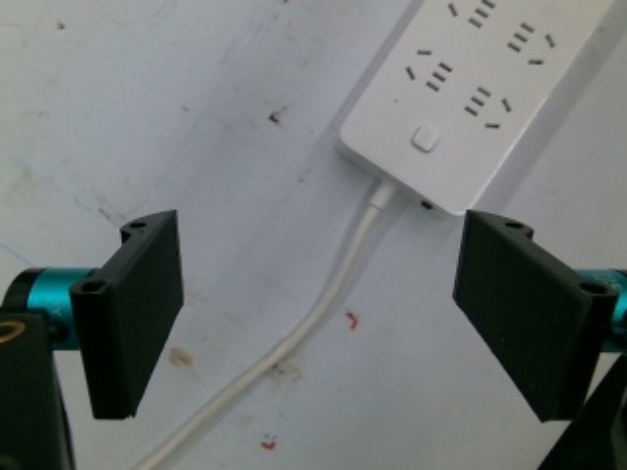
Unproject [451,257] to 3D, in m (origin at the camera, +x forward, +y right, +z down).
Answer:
(0.271, 0.085, 0.014)

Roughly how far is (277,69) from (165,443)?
251mm

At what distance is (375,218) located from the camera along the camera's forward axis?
255 mm

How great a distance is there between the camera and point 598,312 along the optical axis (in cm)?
7.5

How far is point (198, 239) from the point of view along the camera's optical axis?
269 mm

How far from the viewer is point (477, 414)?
272 millimetres

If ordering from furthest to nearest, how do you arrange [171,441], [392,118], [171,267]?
1. [171,441]
2. [392,118]
3. [171,267]

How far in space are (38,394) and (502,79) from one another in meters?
0.259

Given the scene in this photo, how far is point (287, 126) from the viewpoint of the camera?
0.269 metres

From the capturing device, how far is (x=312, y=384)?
0.270 m

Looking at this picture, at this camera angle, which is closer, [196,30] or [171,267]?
[171,267]

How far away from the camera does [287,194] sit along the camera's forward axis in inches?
10.60

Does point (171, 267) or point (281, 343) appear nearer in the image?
point (171, 267)

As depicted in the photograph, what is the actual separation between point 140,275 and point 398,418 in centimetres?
23.3

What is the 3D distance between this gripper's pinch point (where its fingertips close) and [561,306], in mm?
56

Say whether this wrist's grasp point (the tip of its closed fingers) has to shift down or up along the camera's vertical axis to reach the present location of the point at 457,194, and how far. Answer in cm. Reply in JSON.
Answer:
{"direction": "up", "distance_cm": 3.0}

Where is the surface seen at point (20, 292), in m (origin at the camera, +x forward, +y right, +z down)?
(0.077, -0.056, 0.011)

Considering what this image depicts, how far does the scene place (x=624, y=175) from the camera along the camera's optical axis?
0.272 m

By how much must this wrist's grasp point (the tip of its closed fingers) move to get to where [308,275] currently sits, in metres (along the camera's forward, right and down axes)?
(0.156, -0.005, 0.018)

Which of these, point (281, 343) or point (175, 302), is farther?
point (281, 343)

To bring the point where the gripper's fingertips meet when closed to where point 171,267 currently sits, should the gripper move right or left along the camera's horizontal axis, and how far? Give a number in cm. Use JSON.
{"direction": "left", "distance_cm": 3.9}

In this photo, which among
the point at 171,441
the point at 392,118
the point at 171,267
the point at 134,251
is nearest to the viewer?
the point at 134,251

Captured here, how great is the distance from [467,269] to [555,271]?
4.2cm

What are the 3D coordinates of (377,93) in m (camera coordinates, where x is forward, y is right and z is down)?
(0.241, 0.035, -0.080)

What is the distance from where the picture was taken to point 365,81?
0.270 meters

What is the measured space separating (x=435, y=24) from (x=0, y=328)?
25.1 cm
